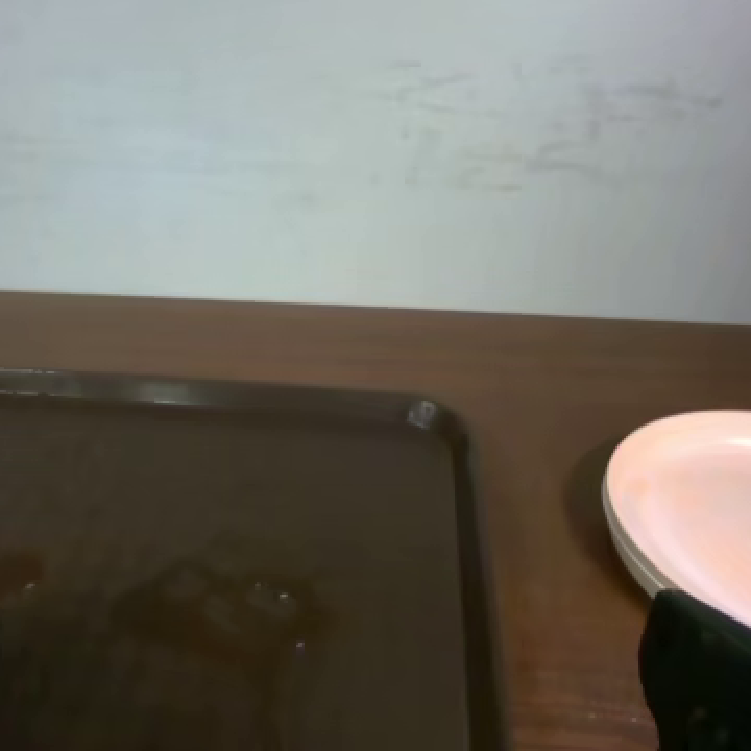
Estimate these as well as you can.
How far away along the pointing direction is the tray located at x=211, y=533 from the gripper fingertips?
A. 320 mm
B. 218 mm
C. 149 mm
B.
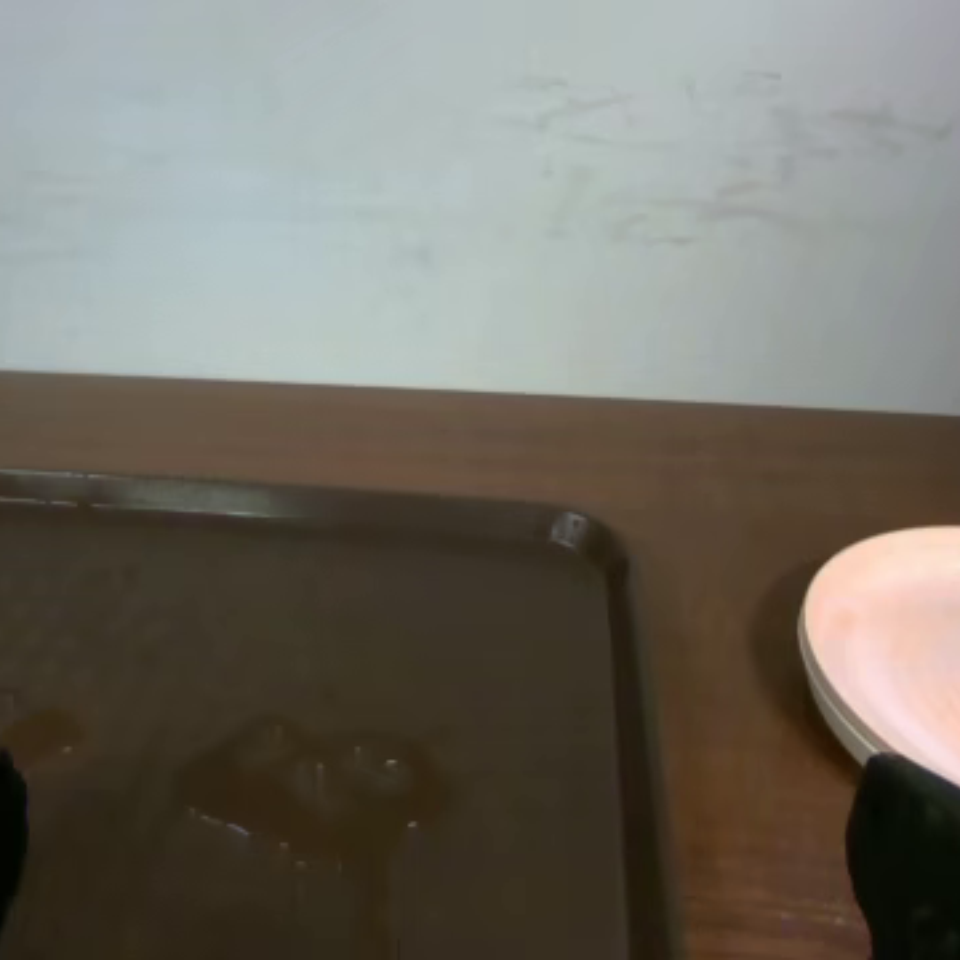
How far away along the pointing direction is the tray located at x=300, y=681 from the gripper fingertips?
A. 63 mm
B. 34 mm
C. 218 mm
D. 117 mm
C.
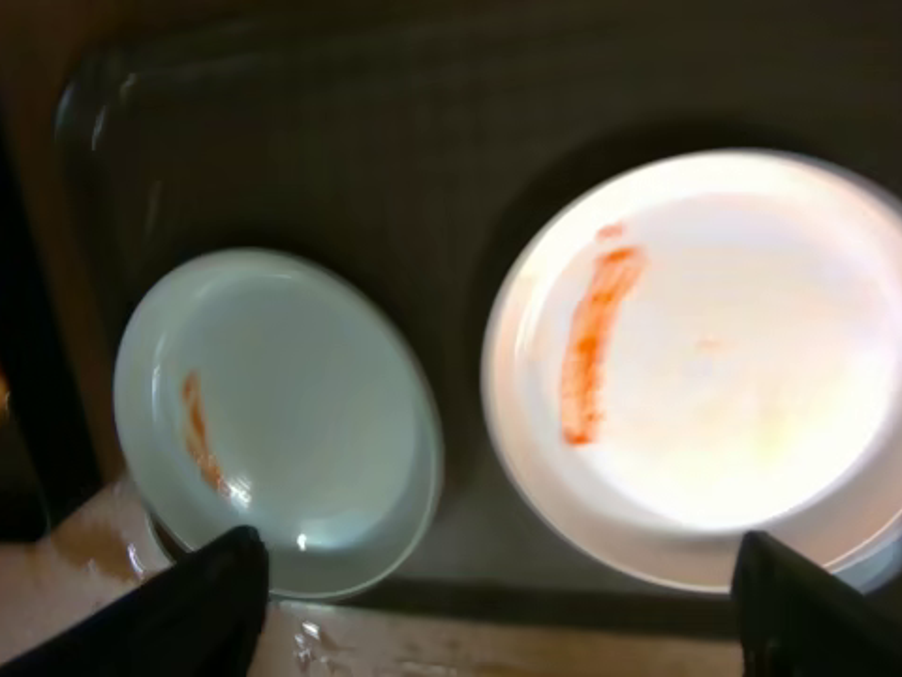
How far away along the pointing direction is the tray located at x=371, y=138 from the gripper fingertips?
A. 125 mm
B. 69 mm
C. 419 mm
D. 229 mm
D.
